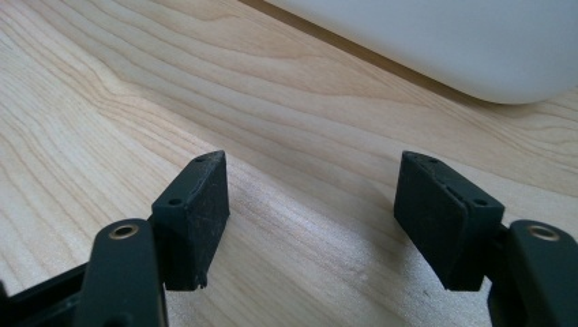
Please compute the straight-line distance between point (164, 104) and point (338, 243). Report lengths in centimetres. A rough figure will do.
9 cm

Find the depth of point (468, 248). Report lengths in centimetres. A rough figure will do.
6 cm

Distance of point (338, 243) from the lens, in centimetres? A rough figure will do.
10 cm

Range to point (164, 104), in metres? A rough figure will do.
0.13 m

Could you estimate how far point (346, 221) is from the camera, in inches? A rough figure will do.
4 in

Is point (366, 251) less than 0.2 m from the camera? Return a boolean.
True

